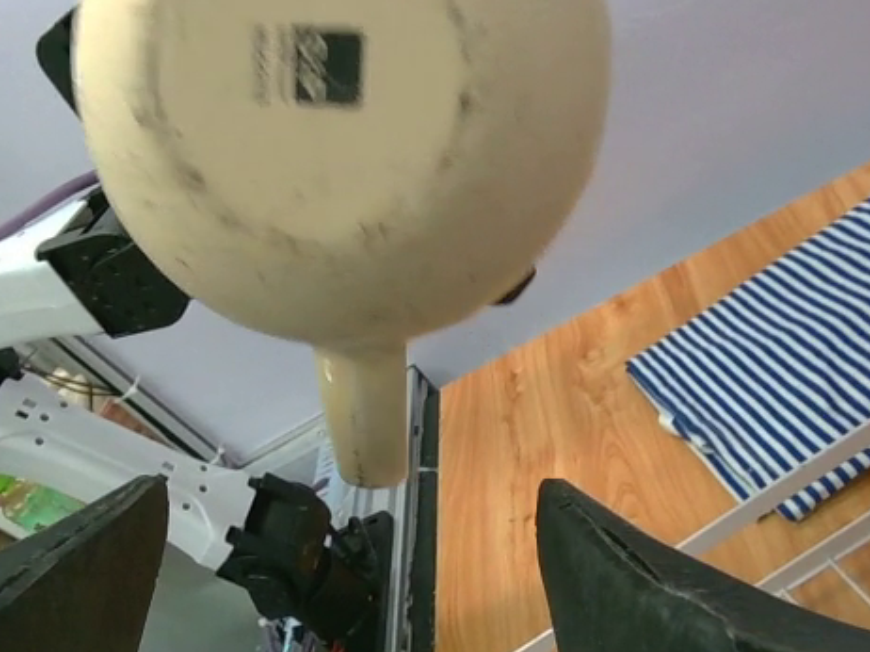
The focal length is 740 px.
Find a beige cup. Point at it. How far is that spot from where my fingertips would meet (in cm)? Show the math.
Where the fingertips would meet: at (348, 495), depth ≈ 14.9 cm
Beige cup: at (341, 140), depth ≈ 10.9 cm
Ahead = object depth − fingertip depth = 10.9 − 14.9 = -4.0 cm
Right of the fingertips ≈ 0.1 cm
Down from the fingertips ≈ -5.8 cm
Distance = √(ahead² + right² + down²) = √((-4.0)² + 0.1² + (-5.8)²) = 7.0 cm
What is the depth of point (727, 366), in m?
0.530
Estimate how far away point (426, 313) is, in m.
0.127
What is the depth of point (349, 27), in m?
0.103
